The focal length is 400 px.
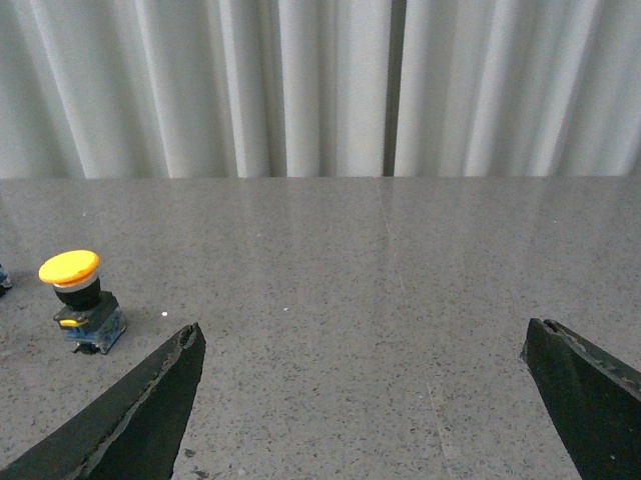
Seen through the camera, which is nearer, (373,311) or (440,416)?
(440,416)

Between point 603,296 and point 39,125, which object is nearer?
point 603,296

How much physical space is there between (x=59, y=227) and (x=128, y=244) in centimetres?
12.2

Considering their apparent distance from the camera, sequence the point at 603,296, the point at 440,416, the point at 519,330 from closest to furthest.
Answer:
1. the point at 440,416
2. the point at 519,330
3. the point at 603,296

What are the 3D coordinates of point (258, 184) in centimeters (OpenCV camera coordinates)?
(-9.9, -9.7, 63.8)

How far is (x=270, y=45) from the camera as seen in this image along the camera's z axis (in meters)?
0.598

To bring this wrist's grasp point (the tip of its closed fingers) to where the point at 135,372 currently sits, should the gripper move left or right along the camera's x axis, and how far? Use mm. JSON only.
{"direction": "left", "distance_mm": 45}

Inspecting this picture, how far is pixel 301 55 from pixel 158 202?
300 mm

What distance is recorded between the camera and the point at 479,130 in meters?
0.624

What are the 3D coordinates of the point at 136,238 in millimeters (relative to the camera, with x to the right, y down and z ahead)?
(-223, -8, 482)

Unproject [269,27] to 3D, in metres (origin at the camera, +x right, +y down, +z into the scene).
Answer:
(-0.075, -0.322, 0.585)

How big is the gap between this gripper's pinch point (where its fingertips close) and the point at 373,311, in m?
0.260

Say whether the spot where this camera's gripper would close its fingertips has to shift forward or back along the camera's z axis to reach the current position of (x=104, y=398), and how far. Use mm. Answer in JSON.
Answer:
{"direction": "back", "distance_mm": 29}

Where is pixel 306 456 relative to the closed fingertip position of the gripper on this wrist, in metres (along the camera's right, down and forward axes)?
(-0.016, 0.105, 0.138)

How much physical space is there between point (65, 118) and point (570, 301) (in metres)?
0.756

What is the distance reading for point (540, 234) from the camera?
47.8 cm

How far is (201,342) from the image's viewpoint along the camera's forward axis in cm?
10.3

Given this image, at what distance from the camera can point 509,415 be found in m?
0.262

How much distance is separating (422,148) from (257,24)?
31.4cm

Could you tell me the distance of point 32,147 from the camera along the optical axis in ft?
2.211

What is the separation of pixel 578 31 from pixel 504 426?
56.4cm

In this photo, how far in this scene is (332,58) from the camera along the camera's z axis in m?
0.600

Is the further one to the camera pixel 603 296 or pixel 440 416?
pixel 603 296

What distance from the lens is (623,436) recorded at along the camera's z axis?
0.236 ft

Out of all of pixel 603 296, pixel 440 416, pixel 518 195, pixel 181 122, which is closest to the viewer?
pixel 440 416

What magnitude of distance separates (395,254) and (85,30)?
55.6 cm

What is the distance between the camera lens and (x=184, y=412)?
0.292 feet
